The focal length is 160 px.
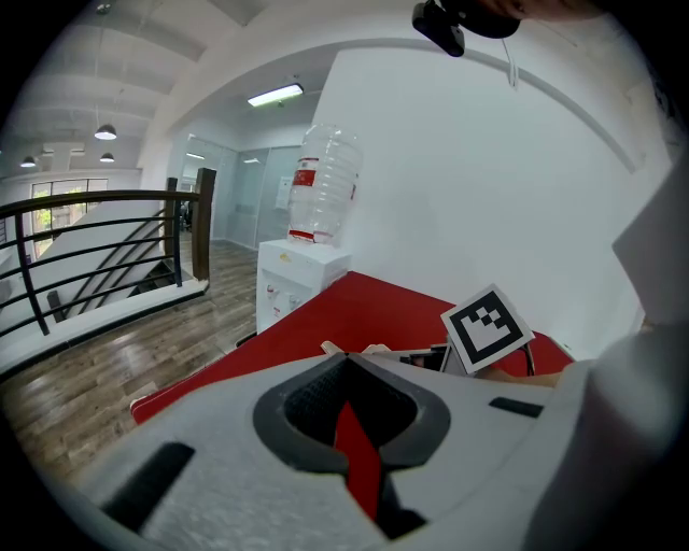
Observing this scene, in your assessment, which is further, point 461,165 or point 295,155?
point 295,155

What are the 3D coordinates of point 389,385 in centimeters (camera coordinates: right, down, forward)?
(2.1, 5.4, 6.8)

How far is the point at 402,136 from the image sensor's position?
1.889 feet

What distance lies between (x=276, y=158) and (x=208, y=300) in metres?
3.098

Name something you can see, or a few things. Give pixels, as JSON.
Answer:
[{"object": "clear bottle", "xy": [320, 182]}]

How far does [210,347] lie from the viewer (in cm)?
93.1

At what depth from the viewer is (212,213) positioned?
3.282 meters

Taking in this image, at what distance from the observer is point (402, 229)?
26.45 inches

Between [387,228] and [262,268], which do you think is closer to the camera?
[262,268]

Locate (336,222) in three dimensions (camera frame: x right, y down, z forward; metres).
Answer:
(-0.036, -0.207, 0.622)

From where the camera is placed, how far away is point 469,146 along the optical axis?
493 mm

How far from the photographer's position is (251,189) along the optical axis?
3213 millimetres

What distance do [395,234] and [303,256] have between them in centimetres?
41.2

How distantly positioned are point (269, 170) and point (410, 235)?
363.3 centimetres

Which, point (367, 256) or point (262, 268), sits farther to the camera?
point (367, 256)

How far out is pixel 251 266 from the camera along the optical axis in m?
2.546

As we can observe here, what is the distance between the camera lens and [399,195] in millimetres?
643

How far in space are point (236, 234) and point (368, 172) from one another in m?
4.155
